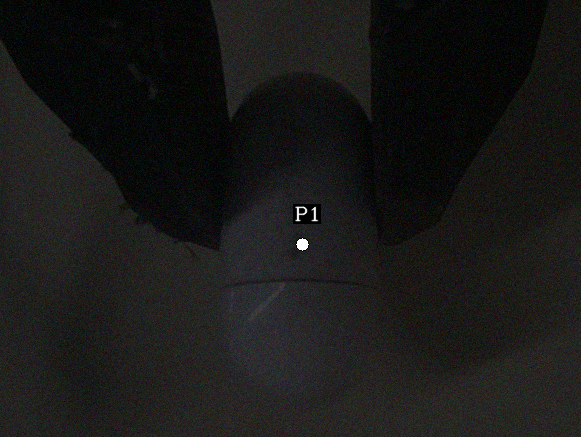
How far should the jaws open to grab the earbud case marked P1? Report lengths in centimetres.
1.9
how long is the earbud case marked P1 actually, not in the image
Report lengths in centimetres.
4.1
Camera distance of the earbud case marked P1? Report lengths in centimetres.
7.9
